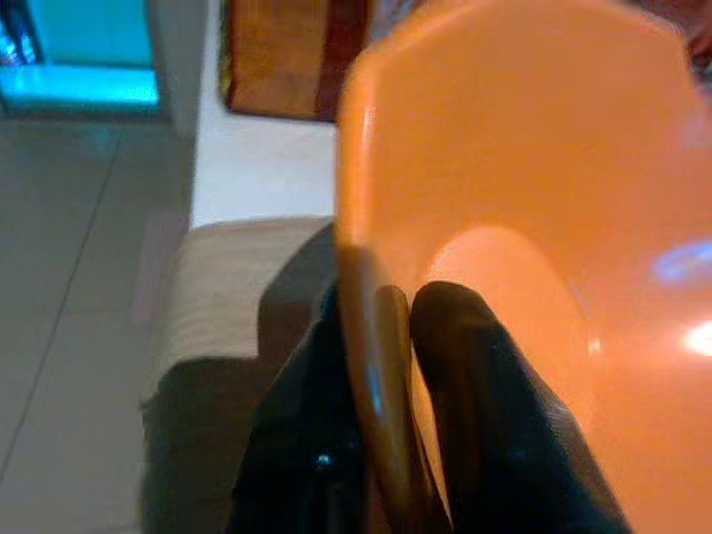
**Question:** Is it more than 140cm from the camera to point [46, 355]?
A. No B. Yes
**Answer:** A. No

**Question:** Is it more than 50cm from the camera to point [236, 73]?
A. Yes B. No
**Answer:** B. No

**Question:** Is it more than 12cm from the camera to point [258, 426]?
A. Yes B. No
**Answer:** B. No

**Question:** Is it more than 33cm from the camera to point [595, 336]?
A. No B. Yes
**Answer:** A. No

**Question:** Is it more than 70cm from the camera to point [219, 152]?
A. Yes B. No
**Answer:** B. No

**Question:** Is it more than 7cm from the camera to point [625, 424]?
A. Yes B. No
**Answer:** A. Yes

